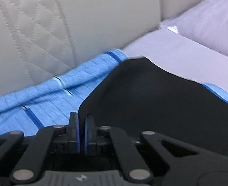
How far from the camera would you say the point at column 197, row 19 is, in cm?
approx. 47.7 centimetres
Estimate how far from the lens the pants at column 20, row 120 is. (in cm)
approx. 25.8 centimetres
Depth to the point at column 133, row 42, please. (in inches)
approx. 16.4 inches
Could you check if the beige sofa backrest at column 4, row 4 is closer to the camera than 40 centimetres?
yes
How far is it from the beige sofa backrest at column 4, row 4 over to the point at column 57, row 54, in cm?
approx. 11.4 centimetres
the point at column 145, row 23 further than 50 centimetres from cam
no
